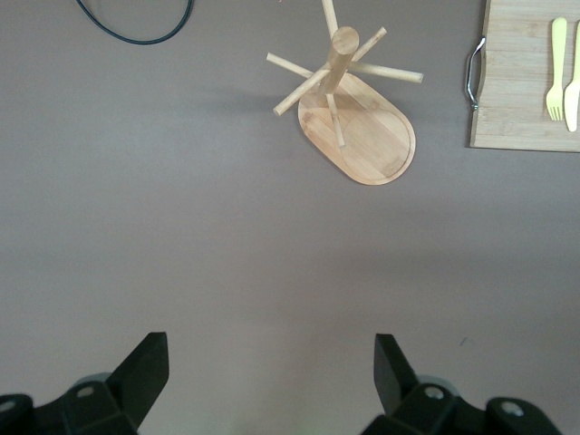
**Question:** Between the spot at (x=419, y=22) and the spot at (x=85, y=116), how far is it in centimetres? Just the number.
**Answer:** 59.4

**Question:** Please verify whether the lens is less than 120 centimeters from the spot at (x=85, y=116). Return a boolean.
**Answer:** true

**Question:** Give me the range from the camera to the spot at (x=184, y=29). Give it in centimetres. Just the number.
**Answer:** 58.8

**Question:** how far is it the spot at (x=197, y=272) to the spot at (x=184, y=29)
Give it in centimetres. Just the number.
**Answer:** 42.2

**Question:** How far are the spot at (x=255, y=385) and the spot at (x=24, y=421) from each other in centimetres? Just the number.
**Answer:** 63.8

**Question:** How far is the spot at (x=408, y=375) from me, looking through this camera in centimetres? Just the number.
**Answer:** 11.5

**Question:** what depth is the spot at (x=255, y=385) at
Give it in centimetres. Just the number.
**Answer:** 68.0

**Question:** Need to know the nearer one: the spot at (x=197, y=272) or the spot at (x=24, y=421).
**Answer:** spot at (x=24, y=421)

